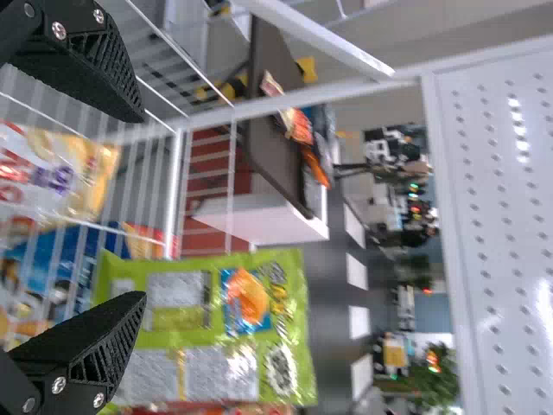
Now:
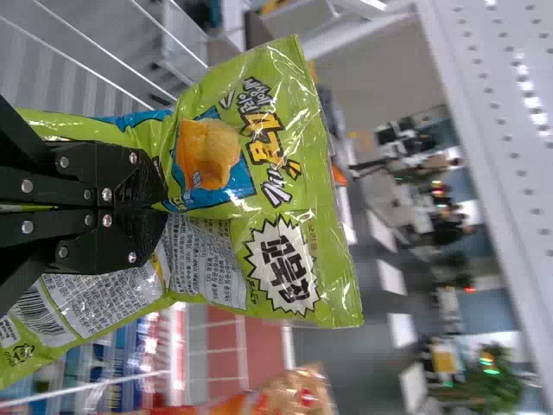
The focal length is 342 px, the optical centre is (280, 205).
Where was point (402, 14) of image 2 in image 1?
[407, 82]
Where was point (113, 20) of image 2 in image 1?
out of view
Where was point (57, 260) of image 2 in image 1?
moved
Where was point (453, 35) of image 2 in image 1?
[446, 116]
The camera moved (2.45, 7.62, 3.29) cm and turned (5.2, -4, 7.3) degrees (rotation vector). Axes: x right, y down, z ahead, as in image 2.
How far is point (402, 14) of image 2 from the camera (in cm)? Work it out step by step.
Same point in image 1: (407, 82)
Lens distortion: small
Corrected for the turn = (407, 82) rotated by (-5.2, 4, -7.3) degrees = (416, 97)
Parallax in y = 97 − 14 = 83 px
Pixels from centre = 97 − 205 = -108 px
Depth = (focal length × move down − pixels from centre × move ahead) ÷ parallax = (342 × 7.62 − (-108) × 3.29) ÷ 83 = (2606.04 − (-355.32)) ÷ 83 = 2961.36 ÷ 83 = 35.7 cm
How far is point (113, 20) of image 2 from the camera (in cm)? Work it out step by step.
Same point in image 1: out of view, so can't triangulate
Depth by eye ≈ 170.9 cm
